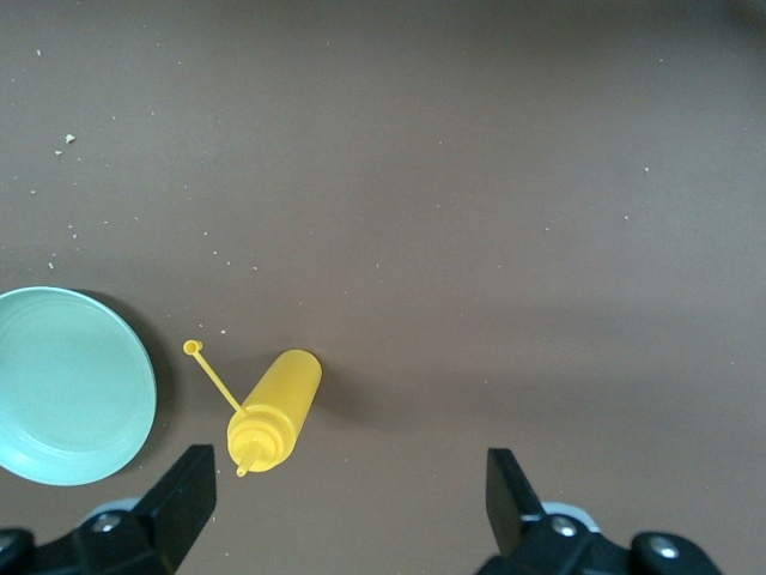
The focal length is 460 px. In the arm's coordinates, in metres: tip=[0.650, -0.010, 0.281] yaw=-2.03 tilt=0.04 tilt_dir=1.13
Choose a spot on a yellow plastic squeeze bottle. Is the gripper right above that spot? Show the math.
Yellow plastic squeeze bottle: at (265, 425)
Where the gripper would land: (383, 318)
Error right in the image: about -0.072 m
Error up in the image: about -0.044 m
Image right, in the arm's axes = (cos(yaw), sin(yaw)) = (cos(-2.03), sin(-2.03)) = (-0.443, -0.896)
Image up, in the arm's axes = (-sin(yaw), cos(yaw)) = (0.896, -0.443)
Move = error right * image right + error up * image up = -0.072 * (-0.443, -0.896) + (-0.044) * (0.896, -0.443) = (-0.008, 0.084) m
Target = tip + move = (0.650, -0.010) + (-0.008, 0.084) = (0.642, 0.074) m
Distance to move = sqrt((-0.008)^2 + 0.084^2) = 0.084 m
Lined up (within 0.02 m)? 0.084 >= 0.02, so no
